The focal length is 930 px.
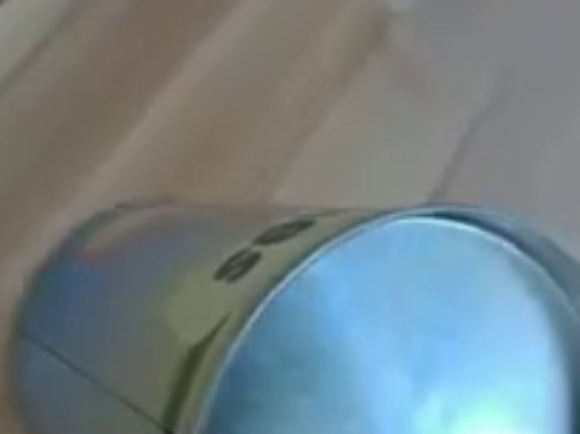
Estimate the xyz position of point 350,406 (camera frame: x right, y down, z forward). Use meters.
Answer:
(0.009, 0.030, 0.150)

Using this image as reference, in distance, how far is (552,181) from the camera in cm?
35.7

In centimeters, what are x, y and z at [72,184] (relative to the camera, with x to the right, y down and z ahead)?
(-5.9, -0.9, 24.8)

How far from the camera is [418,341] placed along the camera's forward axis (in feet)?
0.513

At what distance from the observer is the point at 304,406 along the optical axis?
146 millimetres

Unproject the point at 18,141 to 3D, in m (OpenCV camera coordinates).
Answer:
(-0.072, -0.020, 0.242)

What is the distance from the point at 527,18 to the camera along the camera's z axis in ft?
1.213

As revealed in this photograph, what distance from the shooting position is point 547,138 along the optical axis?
361mm

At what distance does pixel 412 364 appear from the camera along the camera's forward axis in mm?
156

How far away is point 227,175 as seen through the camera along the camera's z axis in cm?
27.8

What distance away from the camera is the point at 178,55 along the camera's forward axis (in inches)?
10.94

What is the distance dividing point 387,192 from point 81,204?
10.7cm

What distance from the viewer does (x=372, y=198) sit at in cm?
30.7

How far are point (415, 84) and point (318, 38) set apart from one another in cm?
4.0
